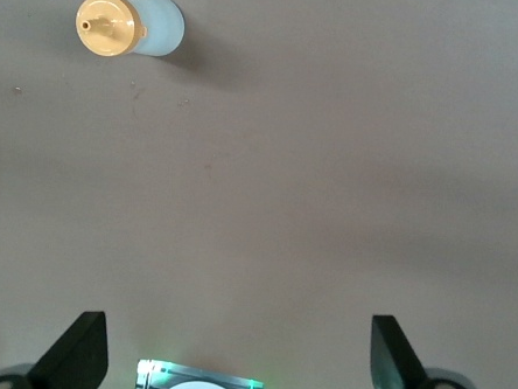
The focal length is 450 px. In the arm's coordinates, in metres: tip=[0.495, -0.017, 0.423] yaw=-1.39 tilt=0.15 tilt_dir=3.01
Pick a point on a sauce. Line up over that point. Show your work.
Sauce: at (133, 27)
Spot straight below the gripper: (276, 120)
Error right in the image ≈ -0.120 m
Error up in the image ≈ 0.110 m
Image right, in the arm's axes = (cos(yaw), sin(yaw)) = (cos(-1.39), sin(-1.39)) = (0.180, -0.984)
Image up, in the arm's axes = (-sin(yaw), cos(yaw)) = (0.984, 0.180)
Move = error right × image right + error up × image up = -0.120 × (0.180, -0.984) + 0.110 × (0.984, 0.180) = (0.087, 0.138) m
Goal = tip + move = (0.495, -0.017) + (0.087, 0.138) = (0.582, 0.121) m
Distance to move = √(0.087² + 0.138²) = 0.163 m
Lined up before moving (within 0.02 m)? 0.163 ≥ 0.02, so no
